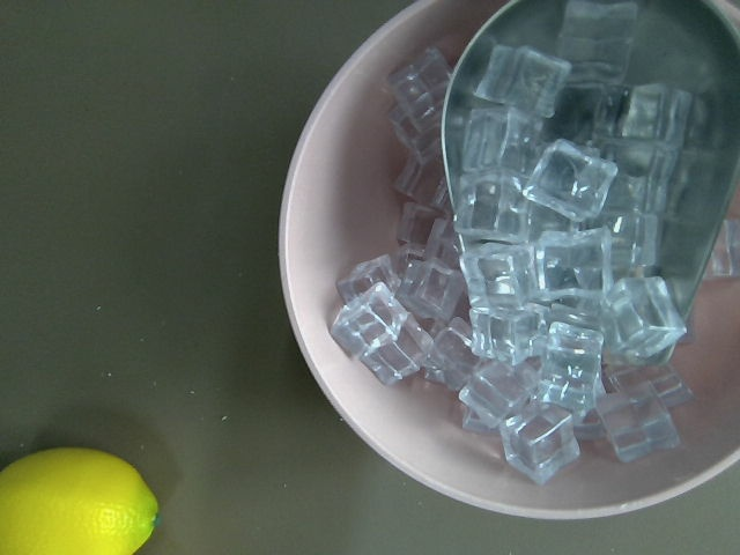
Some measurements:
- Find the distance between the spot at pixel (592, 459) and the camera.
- 22.4 centimetres
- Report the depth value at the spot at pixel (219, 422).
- 31.6 centimetres
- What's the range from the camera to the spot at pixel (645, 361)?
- 20.9 centimetres
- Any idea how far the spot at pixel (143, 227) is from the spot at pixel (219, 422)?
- 12.3 centimetres
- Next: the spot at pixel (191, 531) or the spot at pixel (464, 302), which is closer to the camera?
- the spot at pixel (464, 302)
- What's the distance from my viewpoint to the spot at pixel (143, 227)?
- 31.4 centimetres
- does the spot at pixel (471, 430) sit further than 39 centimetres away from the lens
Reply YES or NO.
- NO
